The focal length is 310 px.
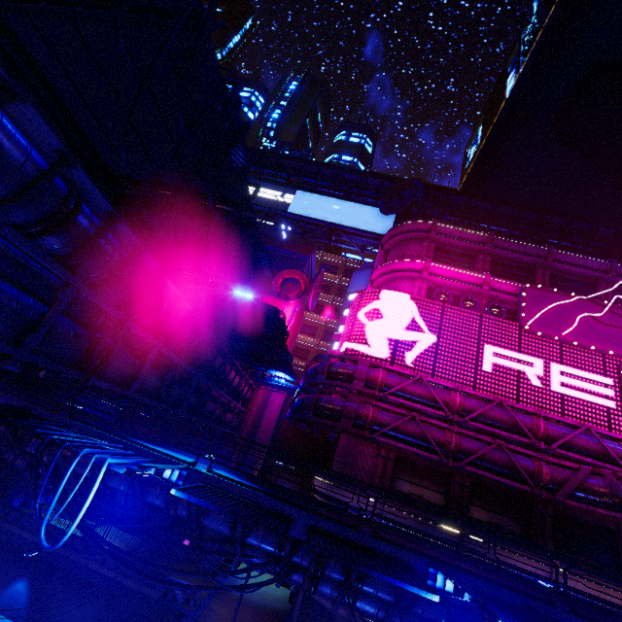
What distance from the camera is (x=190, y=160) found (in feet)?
23.3

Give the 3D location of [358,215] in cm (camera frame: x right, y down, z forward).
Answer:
(579, -1176, 3822)

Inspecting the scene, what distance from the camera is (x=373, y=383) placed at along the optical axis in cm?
2056

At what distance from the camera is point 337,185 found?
1485 inches

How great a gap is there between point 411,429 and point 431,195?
76.8 ft

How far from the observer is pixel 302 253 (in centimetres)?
3834

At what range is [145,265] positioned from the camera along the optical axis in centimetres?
1204

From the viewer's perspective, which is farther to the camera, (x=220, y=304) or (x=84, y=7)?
(x=220, y=304)

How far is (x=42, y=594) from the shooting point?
18.5m

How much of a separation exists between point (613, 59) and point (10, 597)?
75.5m

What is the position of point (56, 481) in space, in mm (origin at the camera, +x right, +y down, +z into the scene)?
(-9015, 6050, 11031)

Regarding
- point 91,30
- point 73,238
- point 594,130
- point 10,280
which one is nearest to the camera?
point 91,30

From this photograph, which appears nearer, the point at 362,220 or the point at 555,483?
the point at 555,483

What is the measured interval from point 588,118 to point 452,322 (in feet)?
136

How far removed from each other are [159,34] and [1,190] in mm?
5016

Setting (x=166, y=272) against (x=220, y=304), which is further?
(x=220, y=304)

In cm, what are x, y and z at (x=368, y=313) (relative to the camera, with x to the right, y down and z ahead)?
(461, 19, 2478)

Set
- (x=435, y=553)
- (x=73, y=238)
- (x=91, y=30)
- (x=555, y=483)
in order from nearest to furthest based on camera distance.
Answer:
1. (x=91, y=30)
2. (x=73, y=238)
3. (x=435, y=553)
4. (x=555, y=483)

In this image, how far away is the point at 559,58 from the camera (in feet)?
133

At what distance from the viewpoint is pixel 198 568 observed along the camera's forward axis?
23.6 meters

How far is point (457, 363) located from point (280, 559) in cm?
1727

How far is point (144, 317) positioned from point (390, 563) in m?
11.7

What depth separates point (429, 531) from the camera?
61.1 feet
